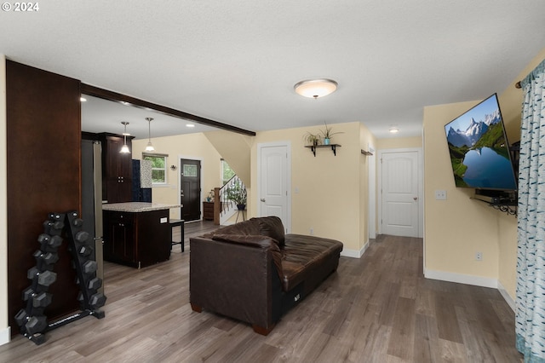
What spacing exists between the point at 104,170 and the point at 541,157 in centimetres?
687

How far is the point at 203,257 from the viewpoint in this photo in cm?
282

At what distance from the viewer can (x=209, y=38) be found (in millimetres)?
2045

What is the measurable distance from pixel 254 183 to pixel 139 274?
2856 mm

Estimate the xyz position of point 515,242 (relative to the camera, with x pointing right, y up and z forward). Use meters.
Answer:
(2.56, -0.64, 2.91)

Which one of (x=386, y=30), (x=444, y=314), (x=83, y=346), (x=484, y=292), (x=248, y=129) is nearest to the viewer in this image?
(x=386, y=30)

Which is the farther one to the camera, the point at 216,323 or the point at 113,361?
the point at 216,323

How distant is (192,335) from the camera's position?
248 centimetres

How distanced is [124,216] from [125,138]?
8.66 ft

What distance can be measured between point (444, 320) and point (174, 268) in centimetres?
362

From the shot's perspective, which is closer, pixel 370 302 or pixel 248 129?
pixel 370 302

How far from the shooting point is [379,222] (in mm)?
6902

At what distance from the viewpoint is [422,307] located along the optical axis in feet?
9.91

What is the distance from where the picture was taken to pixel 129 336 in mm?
2471

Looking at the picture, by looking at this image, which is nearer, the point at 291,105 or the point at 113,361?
the point at 113,361

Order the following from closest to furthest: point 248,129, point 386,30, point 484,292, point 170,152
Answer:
point 386,30 → point 484,292 → point 248,129 → point 170,152

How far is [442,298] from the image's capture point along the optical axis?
324 cm

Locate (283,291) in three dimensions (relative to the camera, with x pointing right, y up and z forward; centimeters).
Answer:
(11, -107, 266)

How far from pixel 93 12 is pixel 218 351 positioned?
2.58 m

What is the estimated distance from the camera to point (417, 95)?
340 centimetres

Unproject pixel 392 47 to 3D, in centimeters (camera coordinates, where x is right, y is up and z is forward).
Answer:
(94, 106, 218)

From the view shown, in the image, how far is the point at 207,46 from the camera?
2.17 meters

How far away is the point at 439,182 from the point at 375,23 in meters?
2.80
